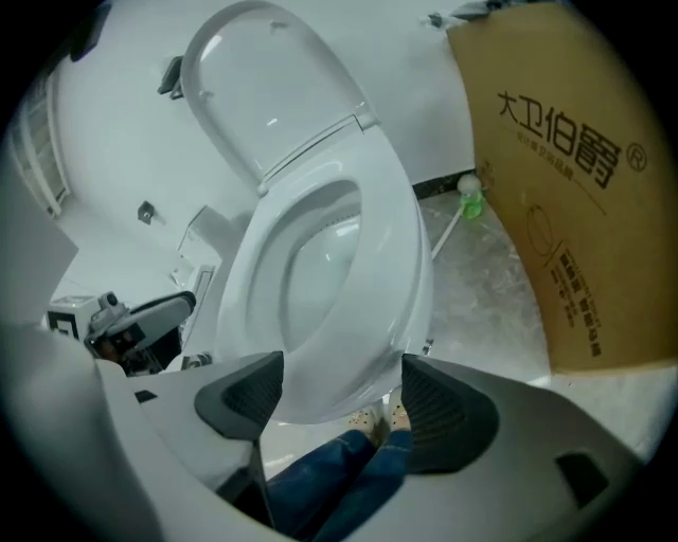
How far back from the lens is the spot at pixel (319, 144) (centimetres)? Approx. 31.3 cm
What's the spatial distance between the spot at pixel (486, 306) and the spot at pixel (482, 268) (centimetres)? Approx. 12.9 cm
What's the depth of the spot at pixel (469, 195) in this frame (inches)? Approx. 20.3 in
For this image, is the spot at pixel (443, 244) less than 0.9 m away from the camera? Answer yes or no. Yes
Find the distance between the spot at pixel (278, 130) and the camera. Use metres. Approx. 0.310 m
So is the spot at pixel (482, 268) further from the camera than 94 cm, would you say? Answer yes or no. No
